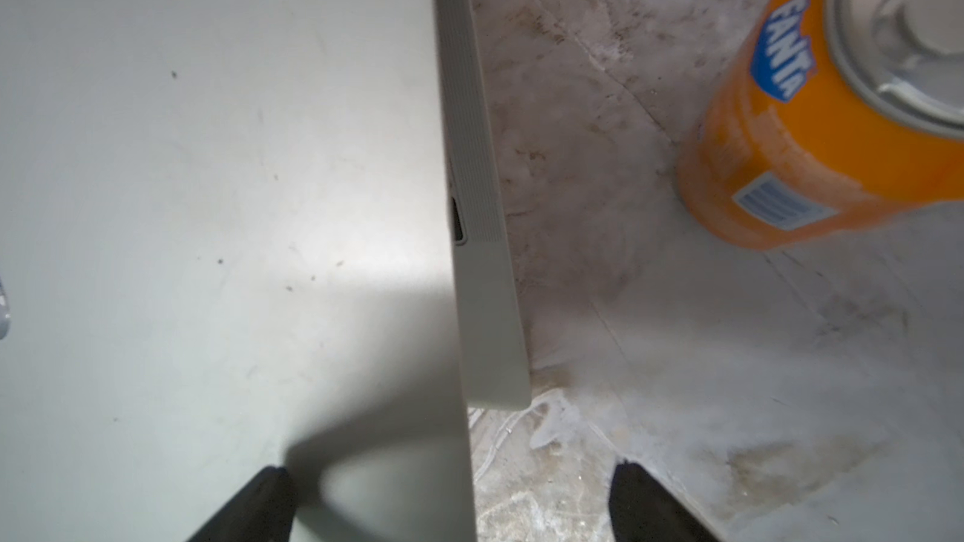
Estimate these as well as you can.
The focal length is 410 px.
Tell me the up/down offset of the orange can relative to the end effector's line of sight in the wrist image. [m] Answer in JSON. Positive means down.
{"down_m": -0.076}
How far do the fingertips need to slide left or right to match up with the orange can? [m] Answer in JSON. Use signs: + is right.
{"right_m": 0.079}
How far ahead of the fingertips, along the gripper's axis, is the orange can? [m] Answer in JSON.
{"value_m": 0.018}
